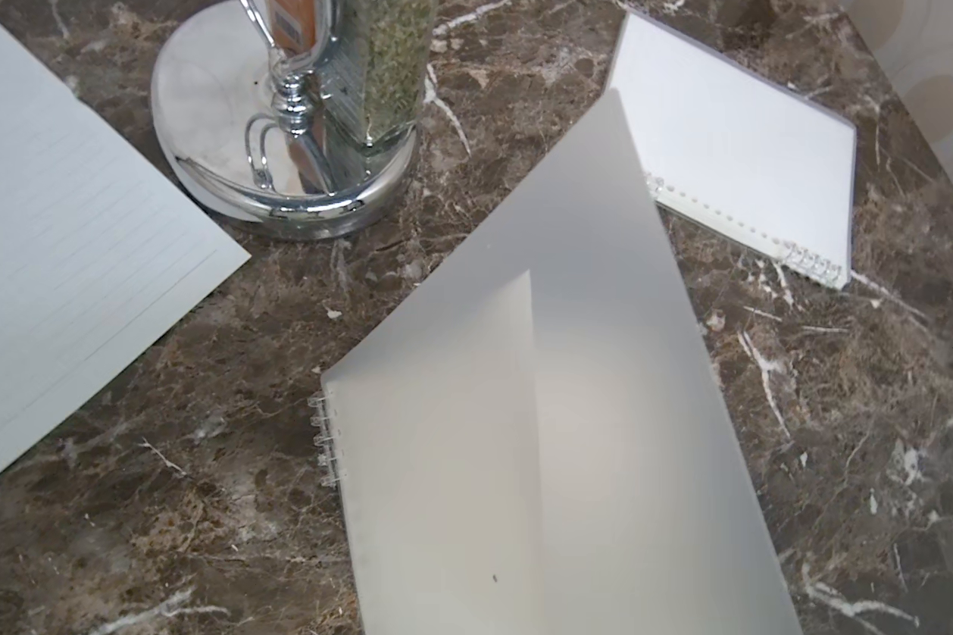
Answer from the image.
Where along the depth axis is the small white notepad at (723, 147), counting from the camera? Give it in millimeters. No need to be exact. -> approximately 375 mm
